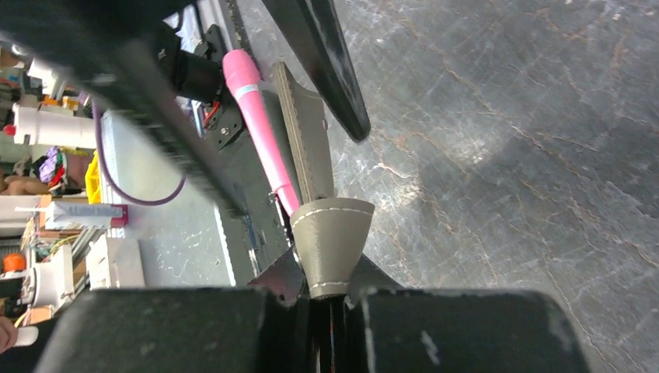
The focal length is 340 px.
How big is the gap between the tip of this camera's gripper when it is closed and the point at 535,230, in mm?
168

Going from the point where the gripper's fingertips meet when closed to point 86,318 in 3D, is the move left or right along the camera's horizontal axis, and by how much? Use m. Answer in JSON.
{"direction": "left", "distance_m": 0.022}

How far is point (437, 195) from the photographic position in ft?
0.916

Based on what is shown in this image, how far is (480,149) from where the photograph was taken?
0.259 metres

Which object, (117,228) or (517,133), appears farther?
(117,228)

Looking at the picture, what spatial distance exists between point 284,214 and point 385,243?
14.1 centimetres

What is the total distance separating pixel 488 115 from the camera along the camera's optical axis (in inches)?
10.11

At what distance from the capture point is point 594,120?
0.704ft

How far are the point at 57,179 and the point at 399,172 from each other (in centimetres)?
390.7

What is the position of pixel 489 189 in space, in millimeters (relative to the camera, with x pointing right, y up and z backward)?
(122, -2, -253)

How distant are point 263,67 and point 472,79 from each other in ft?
0.915

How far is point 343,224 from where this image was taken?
0.088 m

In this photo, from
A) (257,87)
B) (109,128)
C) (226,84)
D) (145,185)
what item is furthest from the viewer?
(109,128)

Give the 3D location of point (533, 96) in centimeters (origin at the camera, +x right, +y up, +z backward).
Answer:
(14.7, 6.5, -23.8)

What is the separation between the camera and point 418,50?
0.299 metres

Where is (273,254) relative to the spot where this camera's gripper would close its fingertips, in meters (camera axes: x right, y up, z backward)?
(-0.065, -0.063, -0.254)

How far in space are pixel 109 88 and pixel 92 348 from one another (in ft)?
0.211

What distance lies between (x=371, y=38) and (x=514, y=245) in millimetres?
231

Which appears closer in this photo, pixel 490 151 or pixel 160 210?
pixel 490 151

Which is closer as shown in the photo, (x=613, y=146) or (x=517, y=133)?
(x=613, y=146)

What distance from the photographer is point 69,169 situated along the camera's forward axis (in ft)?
10.346

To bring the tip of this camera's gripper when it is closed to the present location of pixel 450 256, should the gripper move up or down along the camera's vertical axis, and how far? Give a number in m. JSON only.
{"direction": "down", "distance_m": 0.038}

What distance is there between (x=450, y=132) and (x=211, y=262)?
0.374 metres

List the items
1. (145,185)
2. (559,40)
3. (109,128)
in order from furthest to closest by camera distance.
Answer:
1. (109,128)
2. (145,185)
3. (559,40)

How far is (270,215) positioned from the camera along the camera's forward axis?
0.412 meters

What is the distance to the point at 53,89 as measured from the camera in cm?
117.8

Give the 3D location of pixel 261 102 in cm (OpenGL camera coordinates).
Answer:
(-8.4, 10.7, -42.4)
